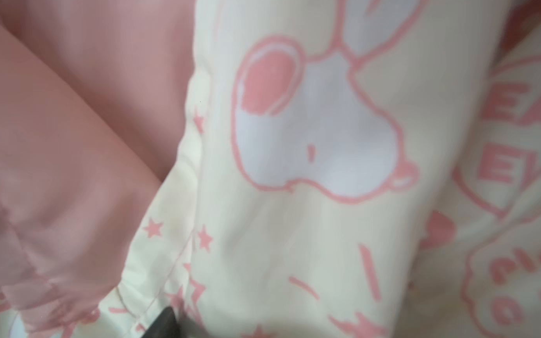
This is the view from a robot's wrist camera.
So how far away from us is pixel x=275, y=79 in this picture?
The camera is 0.061 meters from pixel x=275, y=79.
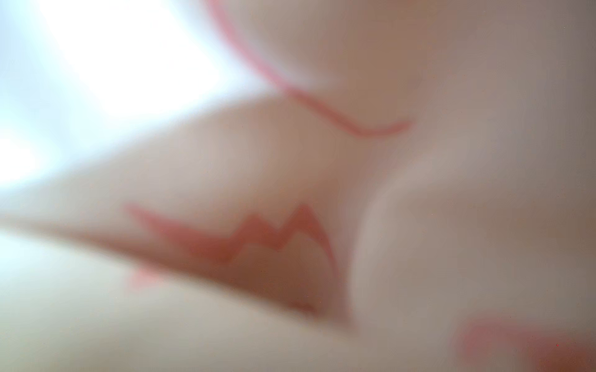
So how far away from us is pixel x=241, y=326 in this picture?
The camera is 0.091 meters from pixel x=241, y=326.
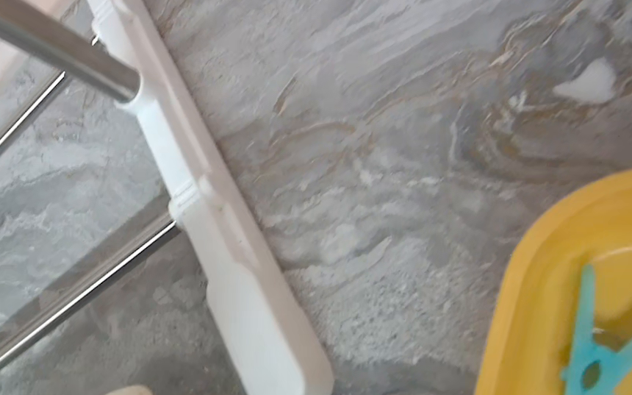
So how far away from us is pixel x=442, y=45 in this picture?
The camera is 0.296 meters from pixel x=442, y=45.
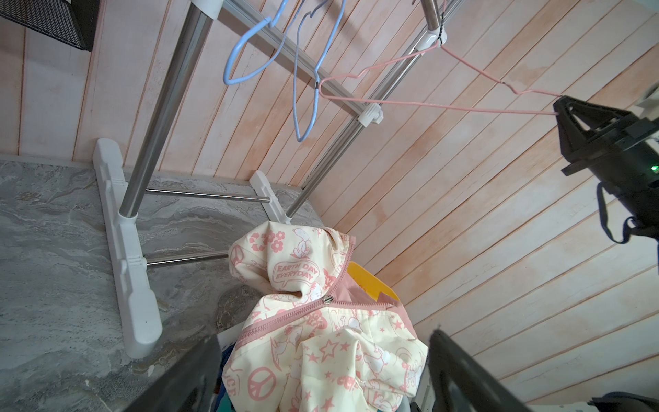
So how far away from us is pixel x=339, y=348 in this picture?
The camera is 0.244 meters from pixel x=339, y=348.
